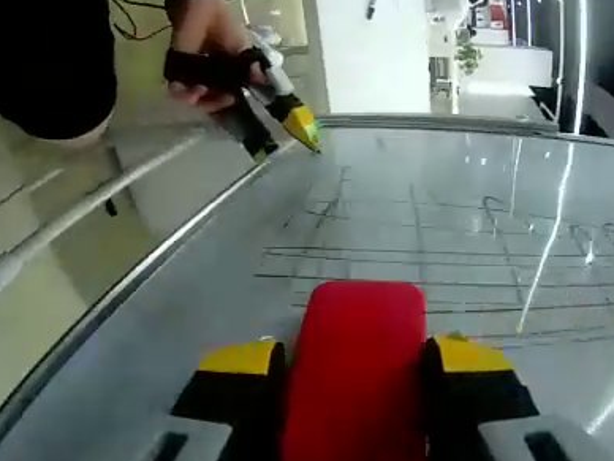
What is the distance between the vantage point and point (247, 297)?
0.18 m

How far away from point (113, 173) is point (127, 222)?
16.2 cm

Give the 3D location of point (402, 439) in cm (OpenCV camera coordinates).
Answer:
(2.4, 5.9, 7.6)

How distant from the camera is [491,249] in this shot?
0.17 meters

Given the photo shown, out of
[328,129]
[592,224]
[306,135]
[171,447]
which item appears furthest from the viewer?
[328,129]

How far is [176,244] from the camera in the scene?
0.737 ft

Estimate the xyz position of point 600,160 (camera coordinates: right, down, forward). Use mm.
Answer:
(287, -61, 228)

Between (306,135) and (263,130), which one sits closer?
(306,135)

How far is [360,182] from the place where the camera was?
265 mm

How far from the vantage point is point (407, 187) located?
24.5 centimetres

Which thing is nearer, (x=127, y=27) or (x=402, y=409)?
(x=402, y=409)

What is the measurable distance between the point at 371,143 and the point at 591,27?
14.571ft

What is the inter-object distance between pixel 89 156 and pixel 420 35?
127.0 cm

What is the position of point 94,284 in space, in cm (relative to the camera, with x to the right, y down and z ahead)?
(-63.4, 17.4, 83.5)

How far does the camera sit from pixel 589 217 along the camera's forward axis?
0.17 meters

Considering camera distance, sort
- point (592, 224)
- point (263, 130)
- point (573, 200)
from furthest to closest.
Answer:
1. point (263, 130)
2. point (573, 200)
3. point (592, 224)

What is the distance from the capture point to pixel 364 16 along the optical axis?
1.861 feet

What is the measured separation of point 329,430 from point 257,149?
1.039 ft

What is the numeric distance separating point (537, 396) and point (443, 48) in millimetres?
3549

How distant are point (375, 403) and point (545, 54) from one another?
6248 millimetres

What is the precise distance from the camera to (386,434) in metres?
0.08

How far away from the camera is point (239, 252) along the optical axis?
21.1 centimetres

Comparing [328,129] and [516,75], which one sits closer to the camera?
[328,129]
